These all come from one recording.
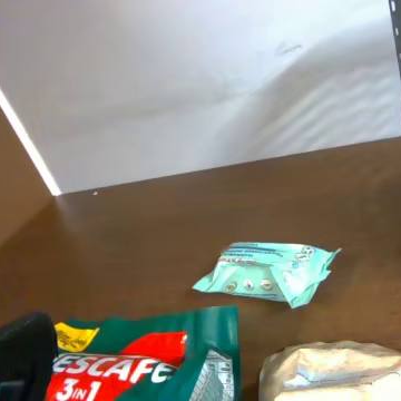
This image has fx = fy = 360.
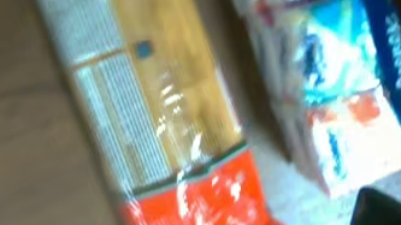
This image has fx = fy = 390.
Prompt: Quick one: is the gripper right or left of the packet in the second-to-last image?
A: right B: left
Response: B: left

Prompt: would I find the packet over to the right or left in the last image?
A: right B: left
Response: B: left

